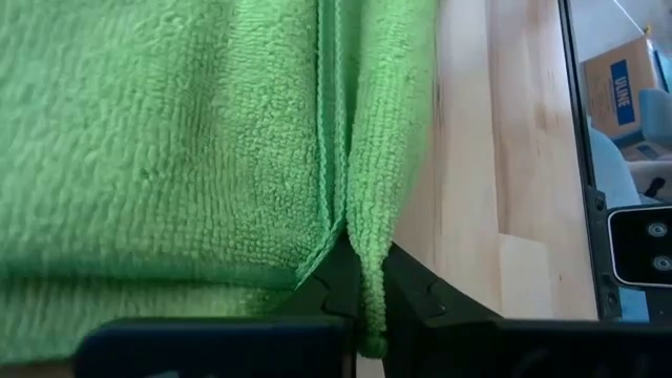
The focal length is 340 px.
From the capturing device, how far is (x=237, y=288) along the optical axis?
89 mm

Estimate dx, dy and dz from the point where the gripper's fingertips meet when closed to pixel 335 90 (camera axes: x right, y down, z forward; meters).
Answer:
(-0.011, -0.052, 0.000)

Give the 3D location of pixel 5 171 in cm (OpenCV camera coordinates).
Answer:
(-6.3, -0.4, 6.4)

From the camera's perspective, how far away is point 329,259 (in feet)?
0.275

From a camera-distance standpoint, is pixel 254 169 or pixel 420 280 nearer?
pixel 420 280

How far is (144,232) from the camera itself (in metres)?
0.075

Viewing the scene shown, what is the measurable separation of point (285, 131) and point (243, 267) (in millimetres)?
41

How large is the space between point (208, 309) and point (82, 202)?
0.037 m

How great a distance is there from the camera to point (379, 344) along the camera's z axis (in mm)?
81

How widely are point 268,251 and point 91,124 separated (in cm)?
5.0

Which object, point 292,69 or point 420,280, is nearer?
point 420,280

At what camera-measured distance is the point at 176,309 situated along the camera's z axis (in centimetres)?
8.1

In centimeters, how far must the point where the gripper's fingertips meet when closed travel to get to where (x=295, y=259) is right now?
2.6

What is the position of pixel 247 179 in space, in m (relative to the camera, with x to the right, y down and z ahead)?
(-0.025, -0.004, 0.094)

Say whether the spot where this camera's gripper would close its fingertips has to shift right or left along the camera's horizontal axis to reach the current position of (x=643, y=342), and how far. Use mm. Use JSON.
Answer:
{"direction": "right", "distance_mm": 22}

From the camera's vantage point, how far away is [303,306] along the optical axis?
0.203ft

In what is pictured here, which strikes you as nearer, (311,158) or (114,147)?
(114,147)

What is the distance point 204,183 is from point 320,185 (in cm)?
3.3

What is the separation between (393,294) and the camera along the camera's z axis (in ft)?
0.244

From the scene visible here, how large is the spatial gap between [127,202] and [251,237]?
3.0 cm

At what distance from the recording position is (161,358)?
36mm

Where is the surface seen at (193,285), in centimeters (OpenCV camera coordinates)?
(-3.6, 2.3, 8.4)

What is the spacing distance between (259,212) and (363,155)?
33 millimetres

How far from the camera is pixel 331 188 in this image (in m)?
0.103
